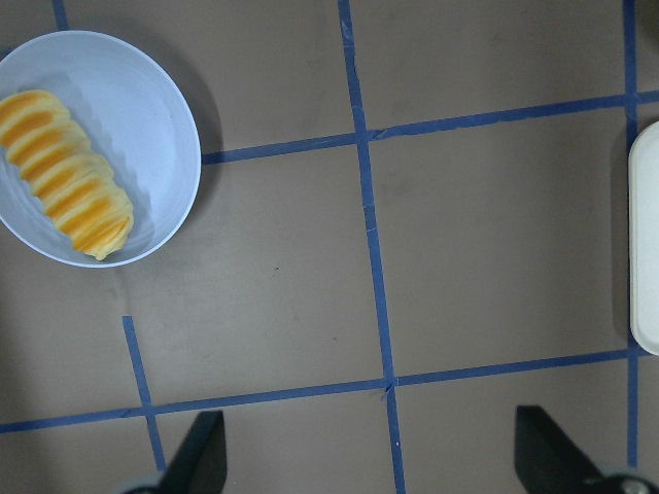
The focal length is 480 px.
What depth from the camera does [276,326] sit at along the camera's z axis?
1.530 ft

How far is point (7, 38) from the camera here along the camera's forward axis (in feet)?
1.367

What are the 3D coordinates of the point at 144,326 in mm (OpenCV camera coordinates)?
(-183, 78, 469)

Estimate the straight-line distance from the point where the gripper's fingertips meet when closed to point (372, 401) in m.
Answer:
0.337

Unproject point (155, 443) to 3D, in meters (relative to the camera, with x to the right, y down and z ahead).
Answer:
(-0.182, 0.203, 0.495)

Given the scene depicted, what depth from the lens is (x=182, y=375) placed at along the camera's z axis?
1.568ft

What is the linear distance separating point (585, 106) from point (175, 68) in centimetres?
36.1

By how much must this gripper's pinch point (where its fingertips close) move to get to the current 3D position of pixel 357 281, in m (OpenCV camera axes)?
(0.013, -0.025, 0.296)

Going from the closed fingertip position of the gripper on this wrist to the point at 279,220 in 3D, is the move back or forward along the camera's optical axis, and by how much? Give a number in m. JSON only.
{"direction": "forward", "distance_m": 0.285}

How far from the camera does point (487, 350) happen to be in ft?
1.536

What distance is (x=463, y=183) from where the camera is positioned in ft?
1.427

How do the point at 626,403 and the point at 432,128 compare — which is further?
the point at 626,403

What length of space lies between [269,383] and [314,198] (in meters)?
0.191

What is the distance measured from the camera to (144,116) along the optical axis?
427mm

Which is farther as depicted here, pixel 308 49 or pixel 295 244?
pixel 295 244

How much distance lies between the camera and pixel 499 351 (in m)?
0.468

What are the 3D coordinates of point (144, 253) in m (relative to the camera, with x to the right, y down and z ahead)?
(-0.166, 0.006, 0.425)

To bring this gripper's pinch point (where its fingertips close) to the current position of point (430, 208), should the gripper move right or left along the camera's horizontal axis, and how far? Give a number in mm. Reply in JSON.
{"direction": "right", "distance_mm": 79}

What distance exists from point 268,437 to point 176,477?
0.407m

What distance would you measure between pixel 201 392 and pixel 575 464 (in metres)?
0.427

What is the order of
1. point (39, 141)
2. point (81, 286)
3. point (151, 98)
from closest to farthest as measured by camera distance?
1. point (39, 141)
2. point (151, 98)
3. point (81, 286)

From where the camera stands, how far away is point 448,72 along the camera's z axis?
16.36 inches

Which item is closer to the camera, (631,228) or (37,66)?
(37,66)

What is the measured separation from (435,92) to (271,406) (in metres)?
0.339

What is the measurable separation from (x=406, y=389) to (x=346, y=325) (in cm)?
9.0

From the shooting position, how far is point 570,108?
1.378 feet

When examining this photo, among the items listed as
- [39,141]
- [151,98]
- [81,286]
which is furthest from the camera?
[81,286]
